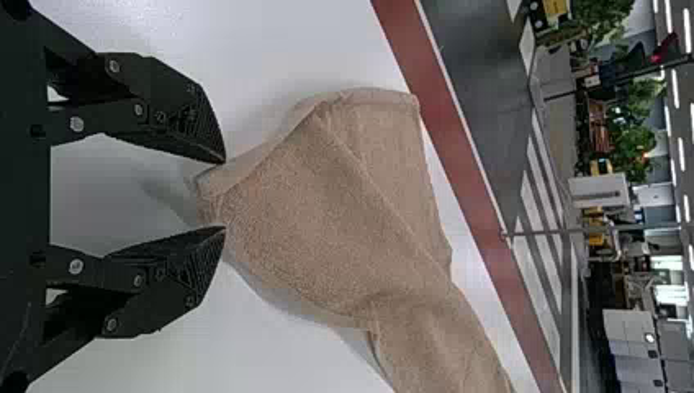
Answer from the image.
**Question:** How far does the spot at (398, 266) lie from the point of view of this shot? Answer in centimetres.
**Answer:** 33.0 centimetres

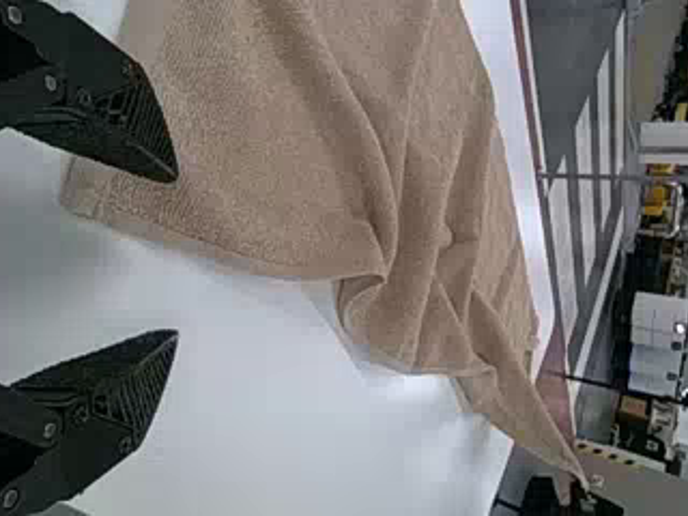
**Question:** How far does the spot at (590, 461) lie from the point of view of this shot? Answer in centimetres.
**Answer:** 552.1 centimetres

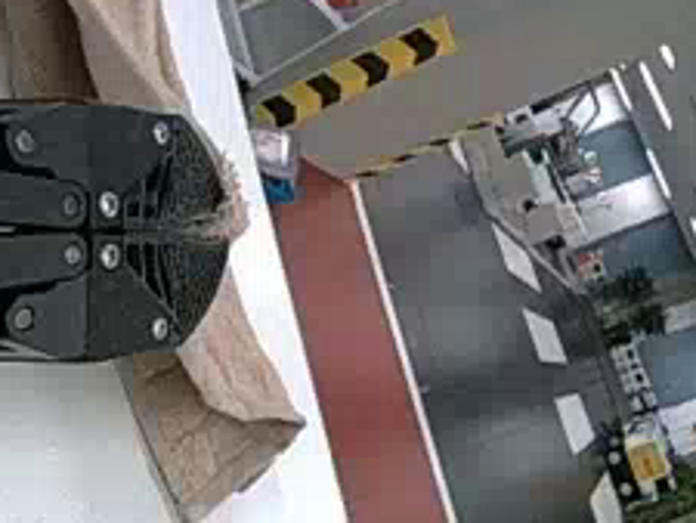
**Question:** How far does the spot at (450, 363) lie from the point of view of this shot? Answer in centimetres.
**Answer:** 367.5 centimetres

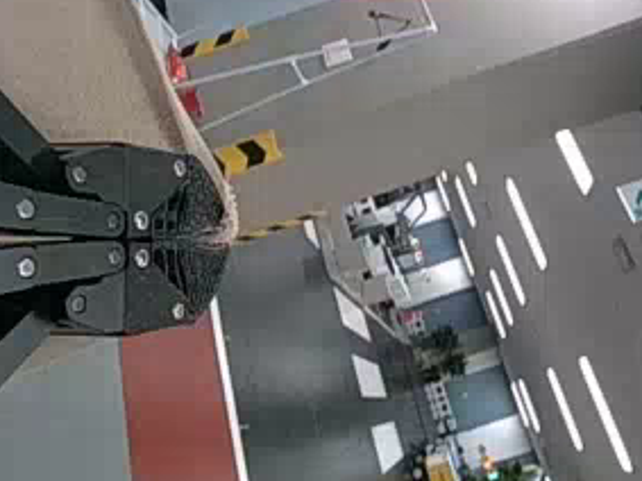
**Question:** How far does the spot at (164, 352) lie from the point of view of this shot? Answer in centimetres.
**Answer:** 235.7 centimetres

